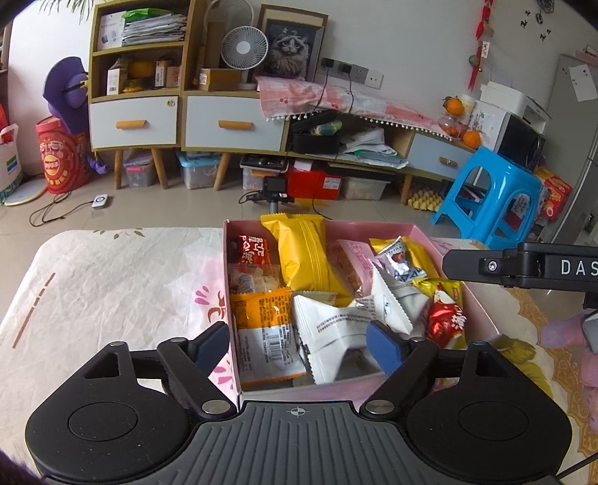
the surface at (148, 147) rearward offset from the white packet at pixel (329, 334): 68.9 cm.
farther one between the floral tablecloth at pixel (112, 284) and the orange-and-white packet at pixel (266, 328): The floral tablecloth.
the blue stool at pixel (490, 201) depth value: 90.9 cm.
